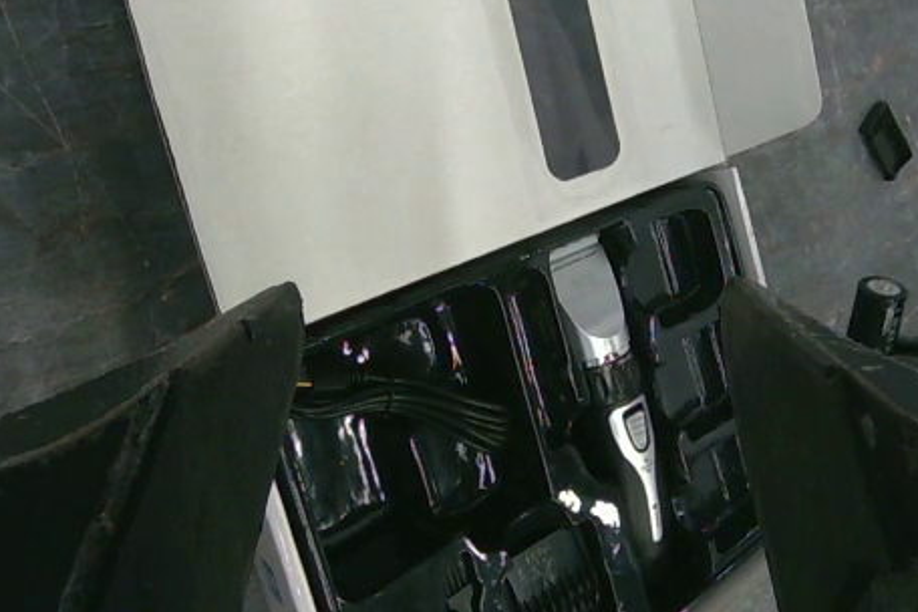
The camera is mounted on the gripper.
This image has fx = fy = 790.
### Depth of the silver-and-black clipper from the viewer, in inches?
14.7

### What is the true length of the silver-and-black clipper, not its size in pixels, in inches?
6.0

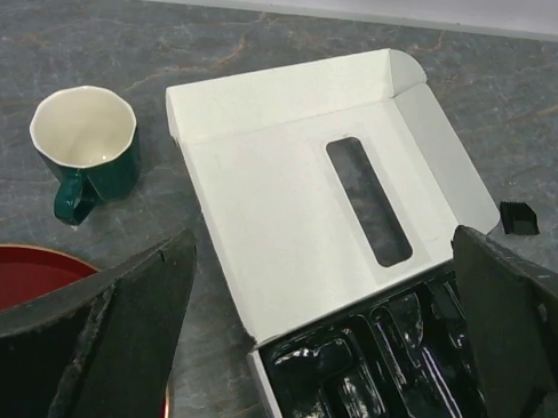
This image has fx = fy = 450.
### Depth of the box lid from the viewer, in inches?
19.0

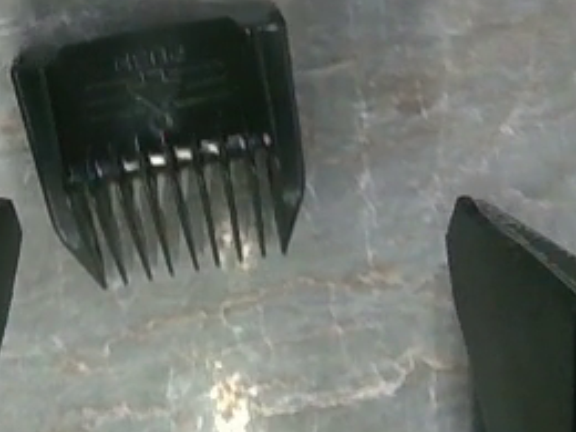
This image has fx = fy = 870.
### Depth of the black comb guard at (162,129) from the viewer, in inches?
6.2

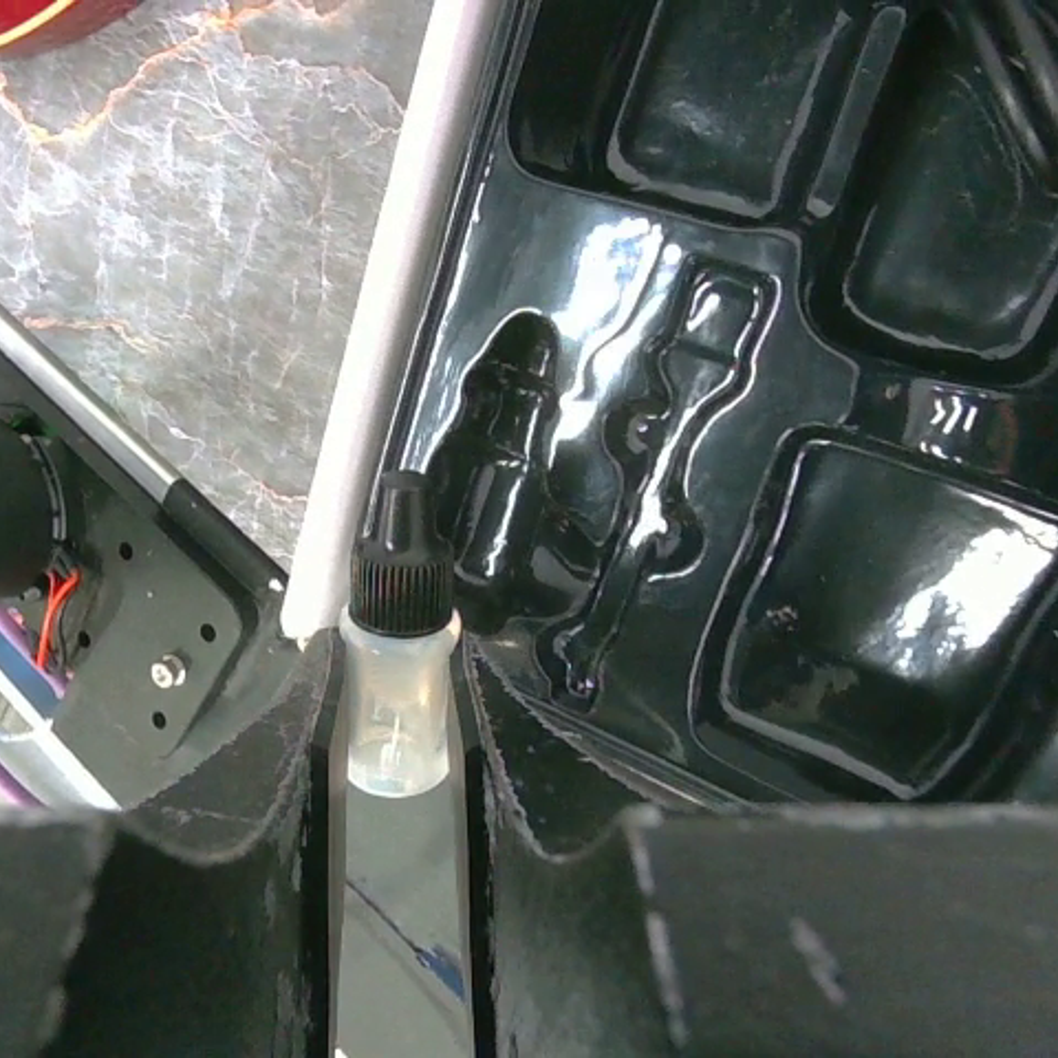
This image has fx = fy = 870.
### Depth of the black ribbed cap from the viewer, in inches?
5.1

